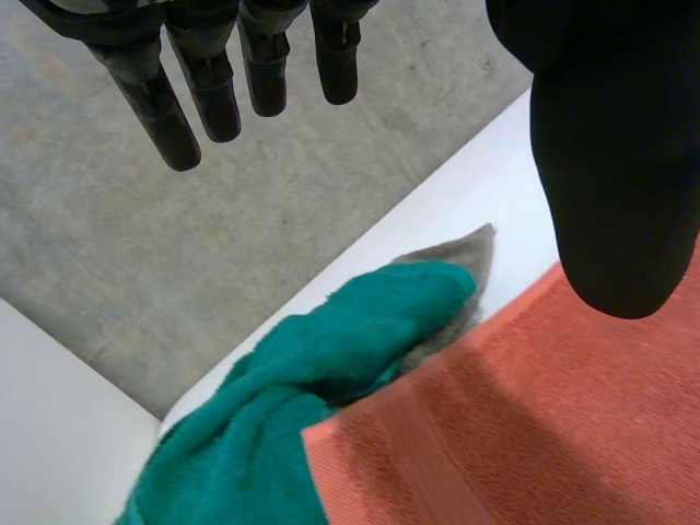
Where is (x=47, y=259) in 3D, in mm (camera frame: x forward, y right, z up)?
(589, -420, 9)

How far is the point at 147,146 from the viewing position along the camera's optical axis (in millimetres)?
591

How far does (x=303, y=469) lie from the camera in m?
0.225

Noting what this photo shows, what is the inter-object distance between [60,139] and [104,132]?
0.177 ft

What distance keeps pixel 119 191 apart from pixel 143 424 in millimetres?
338

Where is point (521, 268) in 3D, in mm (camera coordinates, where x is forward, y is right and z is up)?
(358, 142, -2)

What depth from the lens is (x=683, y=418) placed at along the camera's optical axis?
19.8 centimetres

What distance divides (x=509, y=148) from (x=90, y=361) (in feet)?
2.208

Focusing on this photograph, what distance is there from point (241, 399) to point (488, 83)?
65.3 centimetres

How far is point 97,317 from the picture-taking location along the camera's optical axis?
624 mm

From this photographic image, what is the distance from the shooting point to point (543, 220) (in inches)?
15.33

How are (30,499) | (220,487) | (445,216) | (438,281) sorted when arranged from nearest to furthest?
(220,487) → (438,281) → (30,499) → (445,216)

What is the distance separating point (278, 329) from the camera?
422 millimetres

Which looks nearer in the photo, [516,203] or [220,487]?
[220,487]

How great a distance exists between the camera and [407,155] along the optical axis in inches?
27.48

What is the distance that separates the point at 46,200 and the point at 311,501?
0.569 m

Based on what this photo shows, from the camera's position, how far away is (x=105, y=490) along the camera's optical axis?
47.2cm

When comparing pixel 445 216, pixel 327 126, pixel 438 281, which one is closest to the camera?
pixel 438 281

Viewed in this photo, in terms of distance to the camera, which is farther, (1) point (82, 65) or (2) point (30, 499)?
(1) point (82, 65)

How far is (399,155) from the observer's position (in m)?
0.694

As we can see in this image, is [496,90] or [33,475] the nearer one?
[33,475]

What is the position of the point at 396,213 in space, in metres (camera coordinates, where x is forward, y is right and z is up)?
(0.678, 0.071, 0.083)

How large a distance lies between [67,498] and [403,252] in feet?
1.466
